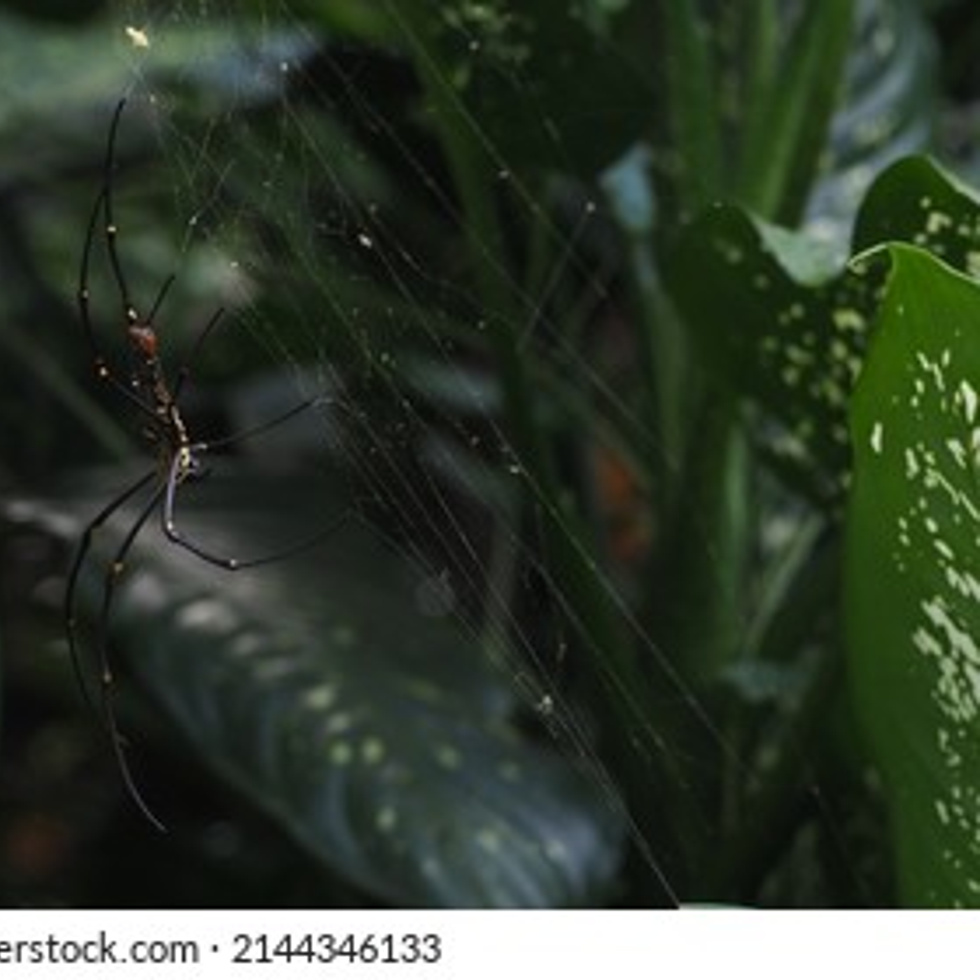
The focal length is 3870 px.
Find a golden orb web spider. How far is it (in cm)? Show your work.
Location: (162, 442)
Endpoints: (120, 106), (155, 827)
Span in the image = √((155 − 120)² + (827 − 106)²) = 722 px
Physical span ≈ 17.2 cm
Distance = focal length × physical span / span in the image = 3870 × 17.2 / 722 = 92.2 cm
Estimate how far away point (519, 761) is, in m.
1.09
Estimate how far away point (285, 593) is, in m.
1.15
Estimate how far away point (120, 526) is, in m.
1.16
